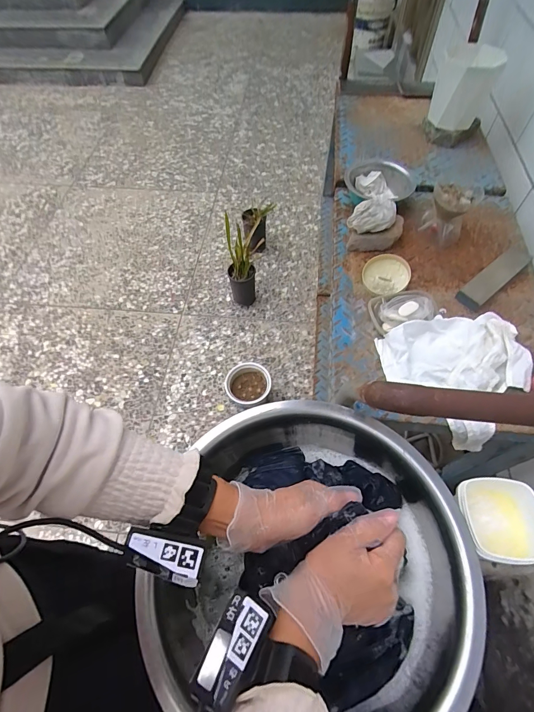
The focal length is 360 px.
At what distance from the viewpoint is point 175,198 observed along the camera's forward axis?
82.54 inches

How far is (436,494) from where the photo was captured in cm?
44.7

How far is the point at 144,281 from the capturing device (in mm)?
1752

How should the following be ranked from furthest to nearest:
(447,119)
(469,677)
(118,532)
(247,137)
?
(247,137) → (118,532) → (447,119) → (469,677)

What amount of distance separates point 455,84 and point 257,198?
4.309ft

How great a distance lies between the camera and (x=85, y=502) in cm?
29.4

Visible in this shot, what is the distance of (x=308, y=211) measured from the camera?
200.2 cm

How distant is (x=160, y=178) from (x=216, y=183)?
1.183 feet

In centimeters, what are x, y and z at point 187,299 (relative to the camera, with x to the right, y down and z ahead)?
(-37.6, -27.0, 169.4)

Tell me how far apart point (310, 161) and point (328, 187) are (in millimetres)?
812

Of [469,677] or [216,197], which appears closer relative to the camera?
[469,677]

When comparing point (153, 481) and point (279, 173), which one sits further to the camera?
point (279, 173)

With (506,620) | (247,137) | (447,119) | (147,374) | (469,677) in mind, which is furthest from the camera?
(247,137)

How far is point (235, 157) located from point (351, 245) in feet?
6.324

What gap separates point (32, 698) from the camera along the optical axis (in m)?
0.298

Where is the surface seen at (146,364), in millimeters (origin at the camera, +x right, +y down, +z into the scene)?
(-508, 34, 1502)

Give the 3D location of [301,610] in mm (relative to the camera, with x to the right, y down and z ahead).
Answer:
(29, 211, 296)

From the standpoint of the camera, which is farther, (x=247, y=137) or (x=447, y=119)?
(x=247, y=137)

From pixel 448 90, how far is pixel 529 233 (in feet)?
1.479

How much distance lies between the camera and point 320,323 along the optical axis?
1.311 metres

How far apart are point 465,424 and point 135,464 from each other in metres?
0.550

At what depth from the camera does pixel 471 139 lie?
1.066m

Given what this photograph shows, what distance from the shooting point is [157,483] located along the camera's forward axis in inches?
12.29
